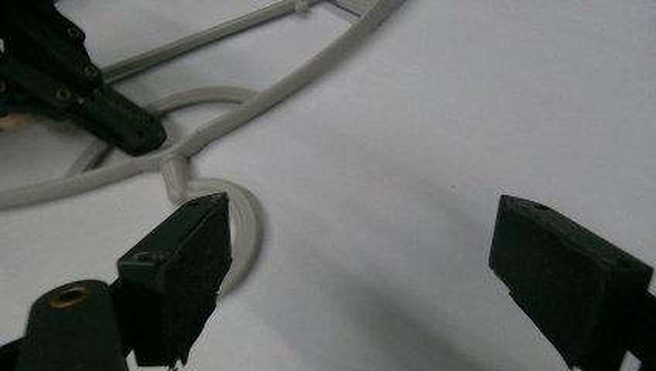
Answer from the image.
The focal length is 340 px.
Measured from the camera, the farther of the spot at pixel 87,110 and the spot at pixel 223,271 is the spot at pixel 87,110.
The camera is separated from the spot at pixel 110,272 by 16.3 centimetres.
A string stretched from the spot at pixel 87,110 to the spot at pixel 325,173 would measure 12.4 centimetres.
Taking depth into account, the spot at pixel 110,272 and the spot at pixel 421,93 are 19.1 centimetres apart.
The spot at pixel 407,62 sits deeper in the scene than the spot at pixel 51,56, by 5.7 centimetres.
A straight line from the spot at pixel 223,271 to the spot at pixel 51,56 would be 14.7 centimetres long.
In this image, the depth of the spot at pixel 325,173 is roughly 17.7 centimetres.
